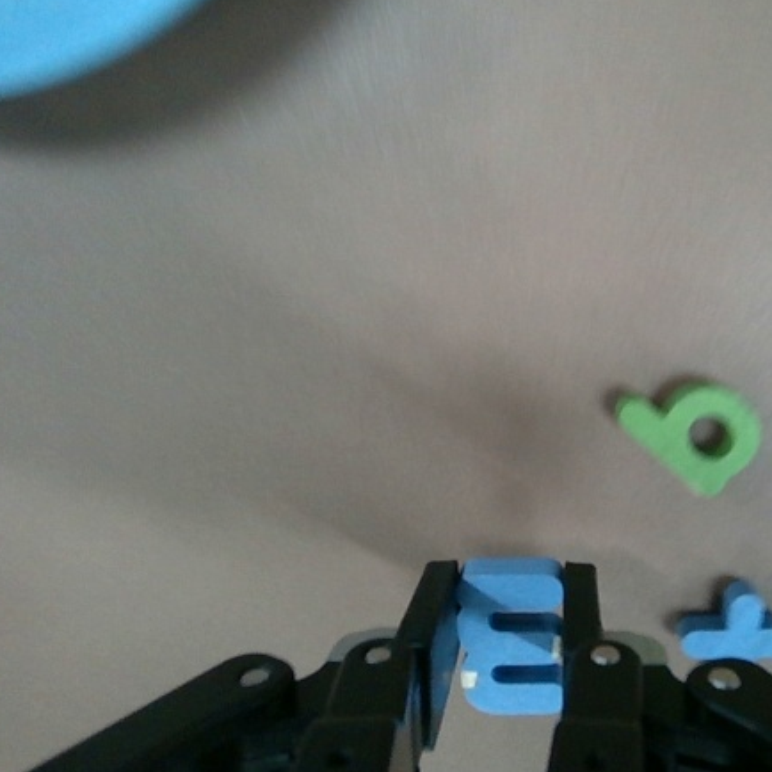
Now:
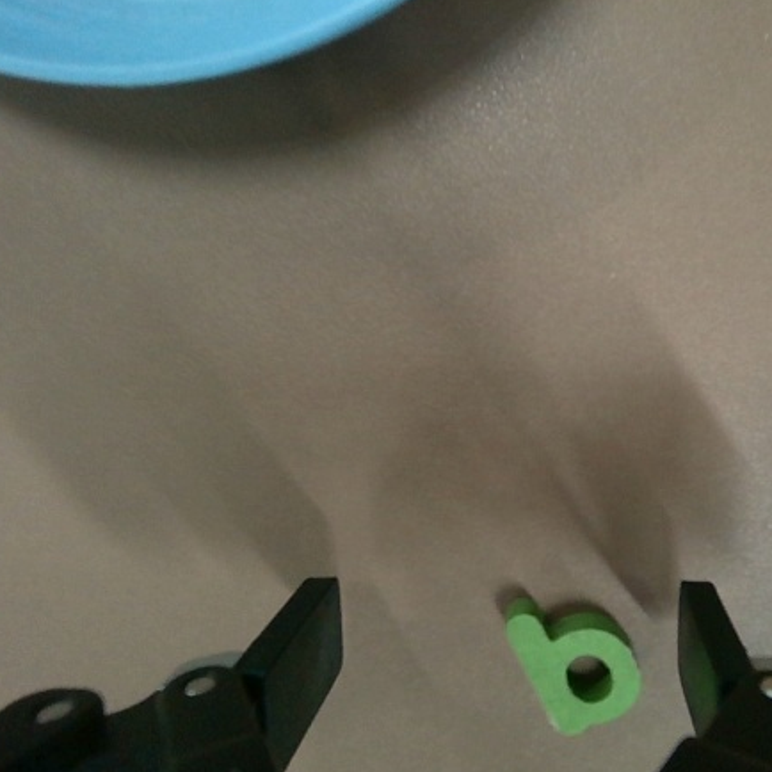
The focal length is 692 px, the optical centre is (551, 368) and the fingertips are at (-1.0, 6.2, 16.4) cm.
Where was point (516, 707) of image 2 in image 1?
[657, 487]
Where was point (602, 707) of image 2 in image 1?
[733, 457]
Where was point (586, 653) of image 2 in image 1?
[699, 416]
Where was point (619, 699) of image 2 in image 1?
[746, 444]
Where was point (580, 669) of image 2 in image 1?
[700, 436]
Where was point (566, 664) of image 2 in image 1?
[685, 432]
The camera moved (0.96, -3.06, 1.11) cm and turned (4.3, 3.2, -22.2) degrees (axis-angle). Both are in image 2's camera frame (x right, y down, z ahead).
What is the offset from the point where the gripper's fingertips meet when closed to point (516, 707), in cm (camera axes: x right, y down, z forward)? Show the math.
Match in image 1: (657, 487)
Lens distortion: small
With the camera's turn undone = (657, 487) rotated by (-4.3, -3.2, 22.2) degrees = (557, 564)
Disparity in y = 564 - 707 = -143 px
Pixels from centre = 564 - 368 = 196 px
Depth = (focal length * move down - pixels from centre * move ahead) / disparity = (692 * (-3.06) - 196 * 1.11) / (-143) = (-2117.52 - 217.56) / (-143) = -2335.08 / (-143) = 16.3 cm
Right of the camera = (x - centre x) * depth / focal length = (516 - 551) * 16.3 / 692 = -0.8 cm
Down from the camera = (y - centre y) * depth / focal length = (707 - 368) * 16.3 / 692 = 8.0 cm
Offset = (right, down, depth) - fingertips = (-0.8, 8.0, 16.3) - (-1.0, 6.2, 16.4) = (0.2, 1.8, -0.1) cm
If I closed now, would that point be between the fingertips? no
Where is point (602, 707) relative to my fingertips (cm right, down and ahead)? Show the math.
Match in image 1: (733, 457)
Lens distortion: small
With the camera's turn undone = (733, 457) rotated by (-4.3, -3.2, 22.2) degrees = (639, 563)
Disparity in y = 563 - 707 = -144 px
Pixels from centre = 563 - 368 = 195 px
Depth = (focal length * move down - pixels from centre * move ahead) / disparity = (692 * (-3.06) - 195 * 1.11) / (-144) = (-2117.52 - 216.45) / (-144) = -2333.97 / (-144) = 16.2 cm
Right of the camera = (x - centre x) * depth / focal length = (602 - 551) * 16.2 / 692 = 1.2 cm
Down from the camera = (y - centre y) * depth / focal length = (707 - 368) * 16.2 / 692 = 7.9 cm
Offset = (right, down, depth) - fingertips = (1.2, 7.9, 16.2) - (-1.0, 6.2, 16.4) = (2.2, 1.7, -0.2) cm
If I closed now, would that point be between the fingertips? maybe
